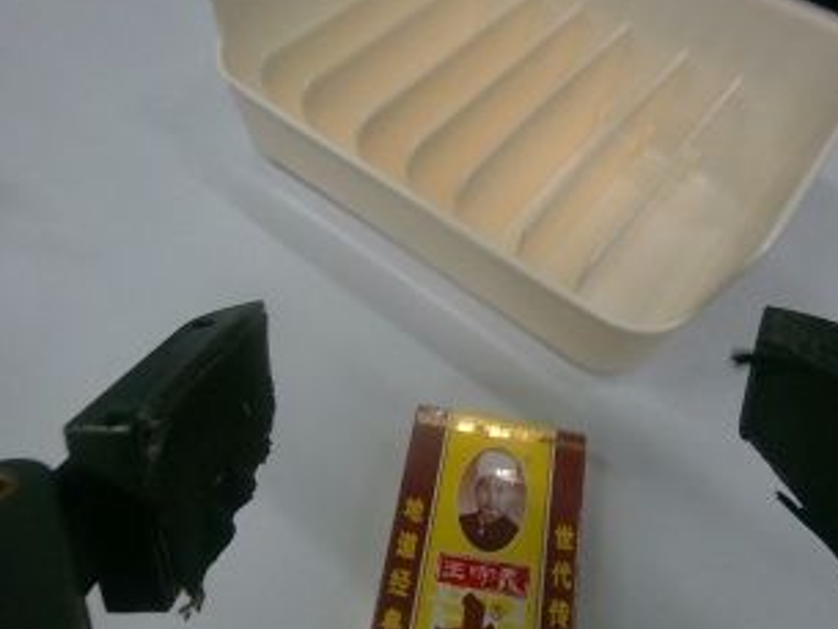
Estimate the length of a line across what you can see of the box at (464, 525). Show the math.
Real size: about 5.9 cm
Opposite edges: (394, 522), (580, 532)
Apparent size = sqrt((580 - 394)^2 + (532 - 522)^2) = 186 px
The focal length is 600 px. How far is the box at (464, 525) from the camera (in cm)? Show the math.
Depth = focal length * real size / apparent size = 600 * 5.9 / 186 = 19.0 cm
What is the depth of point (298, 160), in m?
0.266
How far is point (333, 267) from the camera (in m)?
0.264
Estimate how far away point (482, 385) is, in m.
0.238
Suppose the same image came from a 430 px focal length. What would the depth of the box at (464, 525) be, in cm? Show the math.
Depth = focal length * real size / apparent size = 430 * 5.9 / 186 = 13.6 cm
